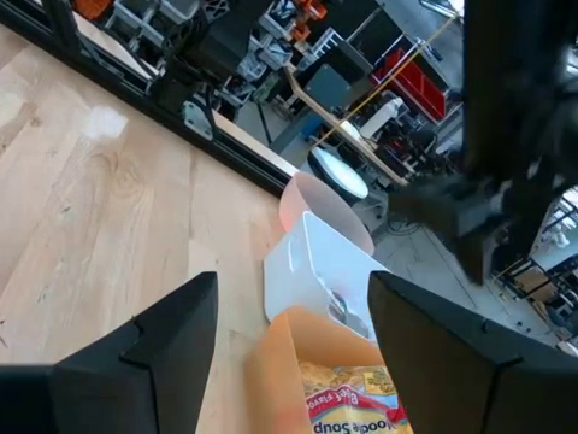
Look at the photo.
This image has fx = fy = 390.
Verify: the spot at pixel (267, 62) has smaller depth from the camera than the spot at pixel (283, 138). Yes.
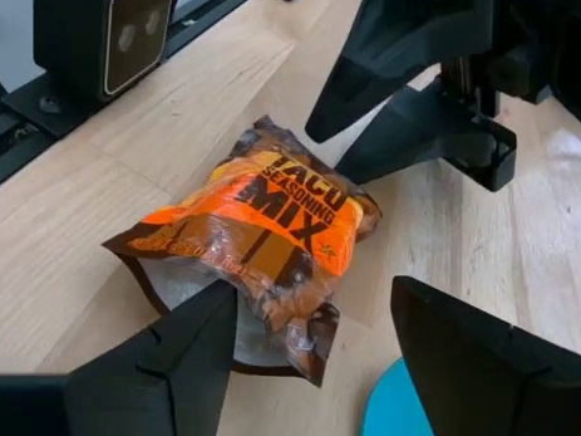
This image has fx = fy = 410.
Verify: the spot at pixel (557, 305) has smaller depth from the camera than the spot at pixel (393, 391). No.
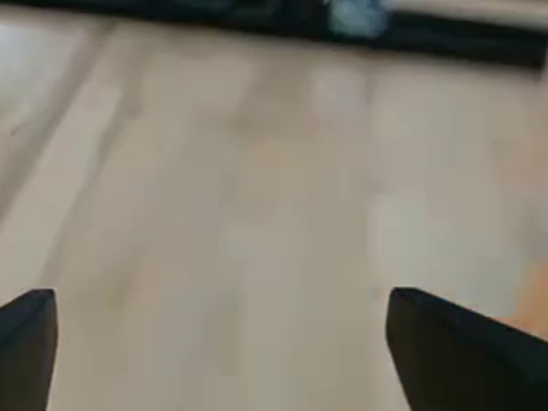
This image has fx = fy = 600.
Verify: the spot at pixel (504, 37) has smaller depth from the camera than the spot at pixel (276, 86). No.
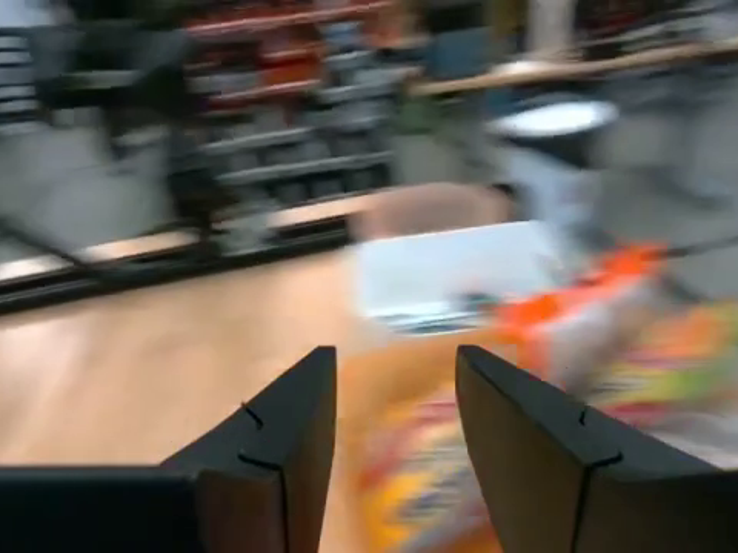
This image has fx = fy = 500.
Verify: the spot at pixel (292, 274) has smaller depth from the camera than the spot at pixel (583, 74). Yes.
